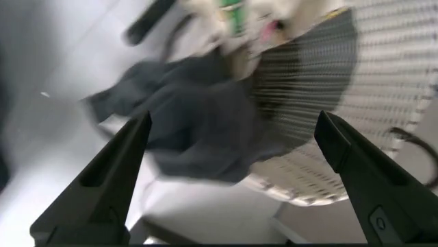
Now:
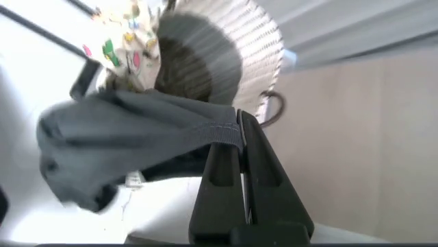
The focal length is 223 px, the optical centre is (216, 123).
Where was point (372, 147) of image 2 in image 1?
out of view
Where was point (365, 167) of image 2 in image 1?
out of view
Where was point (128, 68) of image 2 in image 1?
[249, 41]
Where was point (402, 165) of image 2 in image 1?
out of view
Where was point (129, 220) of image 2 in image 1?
[148, 201]
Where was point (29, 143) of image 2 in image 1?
[62, 84]
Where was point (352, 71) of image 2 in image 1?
out of view
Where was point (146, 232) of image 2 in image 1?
[161, 218]
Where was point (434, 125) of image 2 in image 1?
out of view
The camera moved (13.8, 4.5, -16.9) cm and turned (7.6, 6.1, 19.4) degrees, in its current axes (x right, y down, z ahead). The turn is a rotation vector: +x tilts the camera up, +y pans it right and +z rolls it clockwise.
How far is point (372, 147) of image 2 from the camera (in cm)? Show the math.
Match in image 1: out of view, so can't triangulate
Depth: about 84.7 cm
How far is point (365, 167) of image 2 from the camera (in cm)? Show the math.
Match in image 1: out of view, so can't triangulate
Depth: about 83.9 cm
